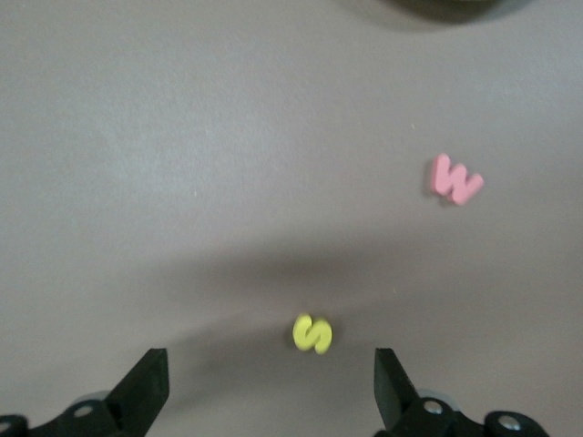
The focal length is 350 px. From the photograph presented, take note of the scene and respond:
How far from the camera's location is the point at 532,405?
258mm

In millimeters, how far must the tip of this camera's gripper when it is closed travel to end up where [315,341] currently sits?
68

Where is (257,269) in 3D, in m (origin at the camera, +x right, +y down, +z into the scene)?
(-0.023, 0.030, 0.224)

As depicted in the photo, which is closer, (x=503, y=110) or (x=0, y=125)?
(x=0, y=125)

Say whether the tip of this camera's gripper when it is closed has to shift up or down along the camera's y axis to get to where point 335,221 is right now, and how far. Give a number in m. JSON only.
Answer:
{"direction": "up", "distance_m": 0.063}

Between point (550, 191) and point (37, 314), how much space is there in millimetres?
348

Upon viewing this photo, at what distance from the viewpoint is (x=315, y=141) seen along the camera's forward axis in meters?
0.23

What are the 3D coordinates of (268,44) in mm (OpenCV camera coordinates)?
(-16, -111, 218)

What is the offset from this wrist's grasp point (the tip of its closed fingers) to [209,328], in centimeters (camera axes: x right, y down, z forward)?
(-4.3, 0.4, 5.8)

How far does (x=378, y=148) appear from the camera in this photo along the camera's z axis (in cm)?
23.2

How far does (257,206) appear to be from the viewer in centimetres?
22.2

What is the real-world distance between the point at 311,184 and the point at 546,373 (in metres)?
0.22

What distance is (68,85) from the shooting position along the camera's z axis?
0.20 m

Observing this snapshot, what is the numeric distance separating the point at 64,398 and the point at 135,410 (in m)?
0.13

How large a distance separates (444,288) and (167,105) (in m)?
0.22

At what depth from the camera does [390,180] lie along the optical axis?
23.4cm

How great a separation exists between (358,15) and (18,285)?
0.27m

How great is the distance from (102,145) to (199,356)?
5.59 inches

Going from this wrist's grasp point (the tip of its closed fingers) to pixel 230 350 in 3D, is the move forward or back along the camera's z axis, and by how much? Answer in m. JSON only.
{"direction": "forward", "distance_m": 0.060}

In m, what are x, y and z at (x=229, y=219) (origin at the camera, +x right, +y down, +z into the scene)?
(-0.041, -0.002, 0.220)

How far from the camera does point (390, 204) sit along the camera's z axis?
23.5cm

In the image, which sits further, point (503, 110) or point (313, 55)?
point (503, 110)

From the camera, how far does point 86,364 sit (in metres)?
0.21

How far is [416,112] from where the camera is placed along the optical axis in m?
0.23

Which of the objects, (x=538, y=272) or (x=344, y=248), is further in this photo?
(x=538, y=272)
